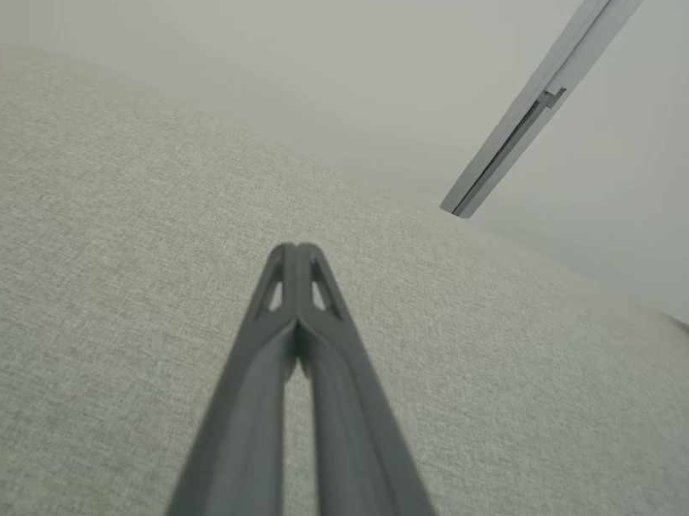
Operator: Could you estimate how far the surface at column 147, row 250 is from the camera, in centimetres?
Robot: Looks like 23 centimetres.
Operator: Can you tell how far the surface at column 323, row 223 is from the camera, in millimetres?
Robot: Close to 326 millimetres.
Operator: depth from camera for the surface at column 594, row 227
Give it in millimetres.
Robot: It's roughly 794 millimetres from the lens.
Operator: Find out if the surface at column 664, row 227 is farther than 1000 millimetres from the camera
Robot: no
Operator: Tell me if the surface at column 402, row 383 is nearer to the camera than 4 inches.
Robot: no
